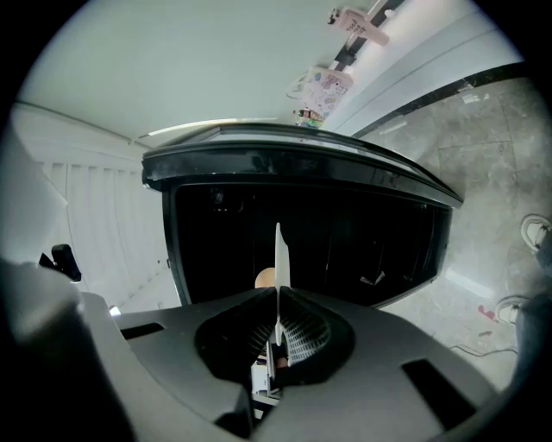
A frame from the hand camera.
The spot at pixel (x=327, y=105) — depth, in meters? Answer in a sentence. The z-distance from the camera to the spot at pixel (x=327, y=105) is 0.72m.
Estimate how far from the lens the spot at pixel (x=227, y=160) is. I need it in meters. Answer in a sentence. Seen from the camera, the spot at pixel (x=227, y=160) lies at a depth of 0.17m.
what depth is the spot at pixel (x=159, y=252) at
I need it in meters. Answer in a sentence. Measured from the camera, the spot at pixel (x=159, y=252) is 2.09m away.
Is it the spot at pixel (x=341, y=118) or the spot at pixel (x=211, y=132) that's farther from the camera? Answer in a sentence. Between the spot at pixel (x=341, y=118) and the spot at pixel (x=211, y=132), the object deeper in the scene is the spot at pixel (x=341, y=118).
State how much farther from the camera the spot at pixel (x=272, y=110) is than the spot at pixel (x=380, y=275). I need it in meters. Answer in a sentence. Relative to the camera, the spot at pixel (x=272, y=110) is deeper than the spot at pixel (x=380, y=275) by 0.62m.
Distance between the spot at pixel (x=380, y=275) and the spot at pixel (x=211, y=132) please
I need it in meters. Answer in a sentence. The real-world distance between the spot at pixel (x=380, y=275) and the spot at pixel (x=211, y=132) is approximately 0.82m.
